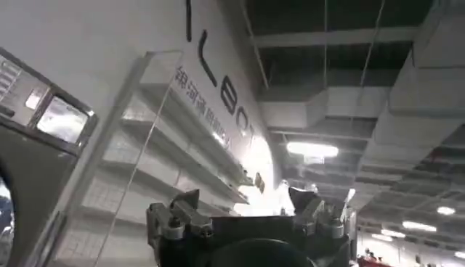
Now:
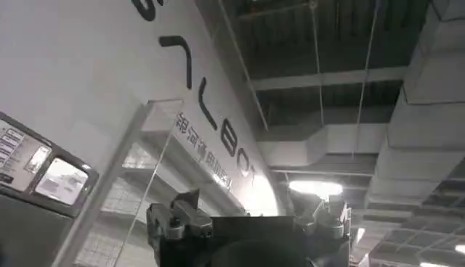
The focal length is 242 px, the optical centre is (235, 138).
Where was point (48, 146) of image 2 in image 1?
[46, 84]
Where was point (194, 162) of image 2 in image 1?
[193, 118]
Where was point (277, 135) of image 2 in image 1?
[278, 95]
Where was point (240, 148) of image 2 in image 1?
[239, 106]
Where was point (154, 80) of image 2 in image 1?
[152, 29]
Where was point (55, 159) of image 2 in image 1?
[54, 97]
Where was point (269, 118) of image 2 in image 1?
[271, 78]
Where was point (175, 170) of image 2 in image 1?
[174, 125]
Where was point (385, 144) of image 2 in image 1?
[385, 109]
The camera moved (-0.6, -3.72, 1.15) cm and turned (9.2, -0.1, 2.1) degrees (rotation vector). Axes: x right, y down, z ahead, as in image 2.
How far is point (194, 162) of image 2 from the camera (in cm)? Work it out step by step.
In image 1: (193, 118)
Lens distortion: small
With the camera's turn undone = (193, 118) rotated by (-9.2, 0.1, -2.1) degrees = (193, 158)
Parallax in y = 158 - 162 = -4 px, too small to triangulate
Depth ≈ 209.9 cm
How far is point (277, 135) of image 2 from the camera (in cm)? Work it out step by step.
In image 1: (278, 95)
Lens distortion: small
With the camera's turn undone = (278, 95) rotated by (-9.2, 0.1, -2.1) degrees = (277, 133)
Parallax in y = 133 - 135 = -2 px, too small to triangulate
Depth ≈ 470.8 cm
